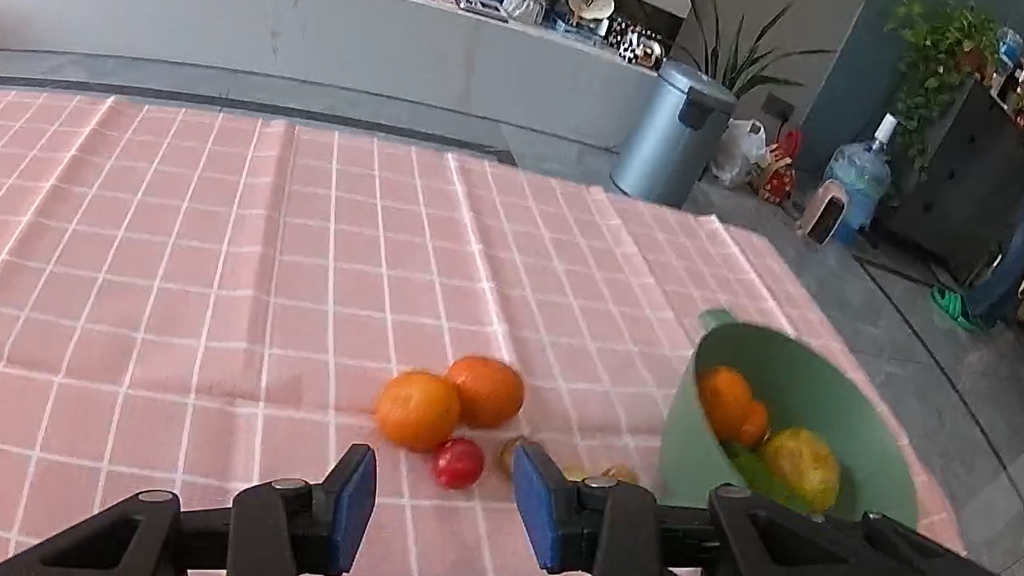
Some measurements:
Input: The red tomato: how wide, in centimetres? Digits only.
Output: 2.7
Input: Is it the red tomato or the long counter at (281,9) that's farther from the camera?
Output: long counter
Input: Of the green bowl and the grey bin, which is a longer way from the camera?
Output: grey bin
